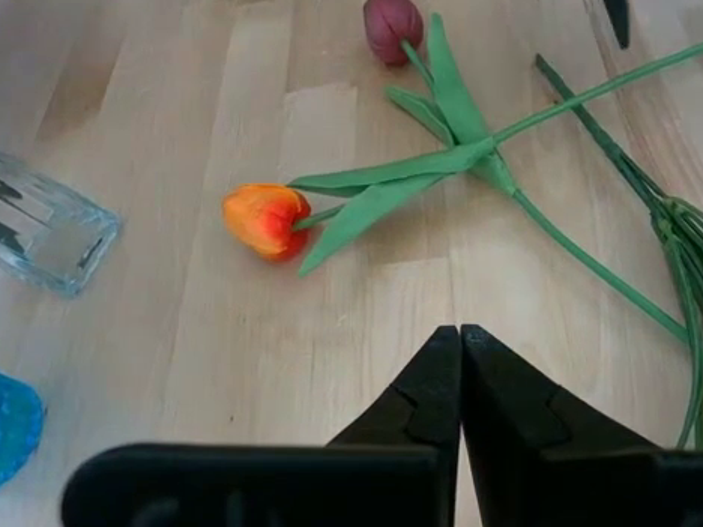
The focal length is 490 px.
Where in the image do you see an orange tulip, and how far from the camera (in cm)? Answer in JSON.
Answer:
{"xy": [268, 216], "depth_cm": 23.7}

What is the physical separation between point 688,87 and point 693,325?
0.13m

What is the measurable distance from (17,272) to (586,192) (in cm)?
29.3

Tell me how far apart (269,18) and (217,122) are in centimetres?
9.6

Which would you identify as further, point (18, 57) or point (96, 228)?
point (18, 57)

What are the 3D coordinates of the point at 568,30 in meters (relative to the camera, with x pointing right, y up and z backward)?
(0.128, 0.138, -0.275)

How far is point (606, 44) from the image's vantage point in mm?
263

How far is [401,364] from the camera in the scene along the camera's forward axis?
0.22 metres

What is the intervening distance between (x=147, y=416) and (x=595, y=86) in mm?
274

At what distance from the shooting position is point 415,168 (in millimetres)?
228

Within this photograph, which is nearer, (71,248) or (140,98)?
(71,248)

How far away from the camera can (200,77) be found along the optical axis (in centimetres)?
34.7

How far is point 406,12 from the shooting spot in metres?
0.27

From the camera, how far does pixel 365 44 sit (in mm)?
316

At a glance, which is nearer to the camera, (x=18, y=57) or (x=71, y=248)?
(x=71, y=248)

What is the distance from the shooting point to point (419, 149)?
26.6cm

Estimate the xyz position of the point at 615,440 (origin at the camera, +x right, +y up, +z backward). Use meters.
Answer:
(0.032, -0.021, -0.055)

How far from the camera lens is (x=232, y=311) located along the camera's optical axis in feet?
0.83
